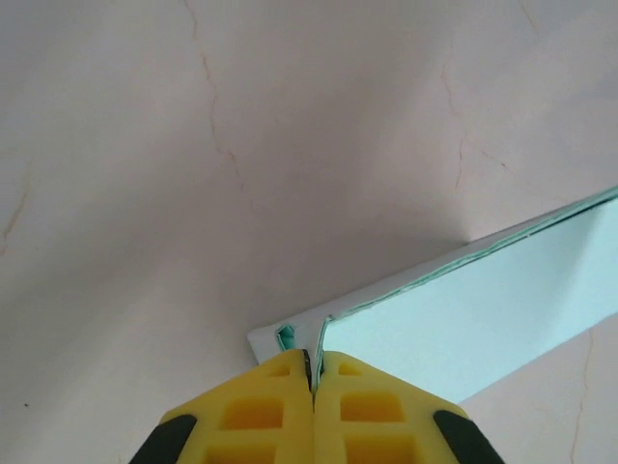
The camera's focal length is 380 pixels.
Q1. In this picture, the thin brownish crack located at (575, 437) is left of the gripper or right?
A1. right

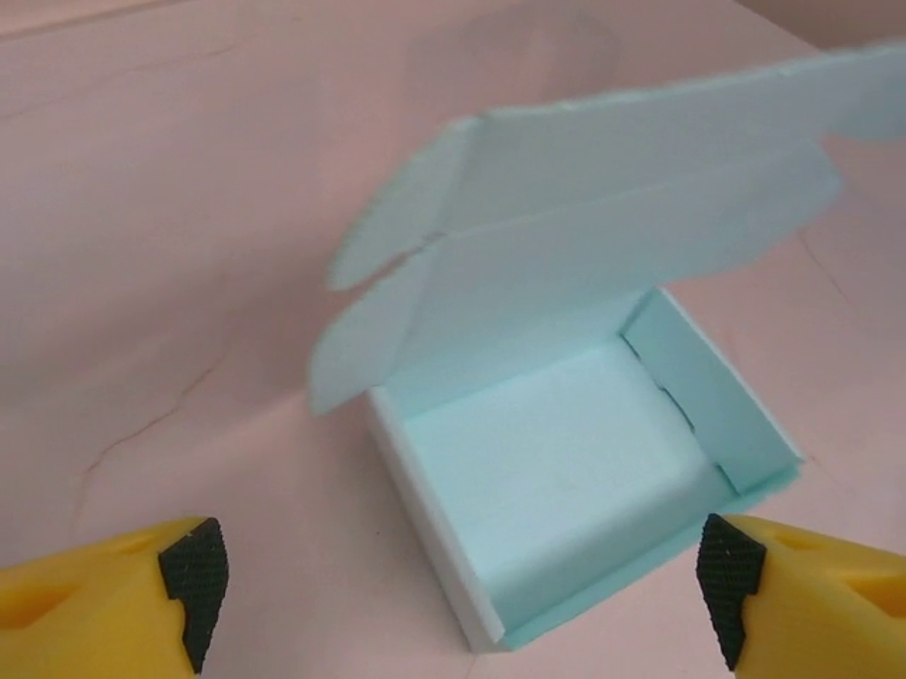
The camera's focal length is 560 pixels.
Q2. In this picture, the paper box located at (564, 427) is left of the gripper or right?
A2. right

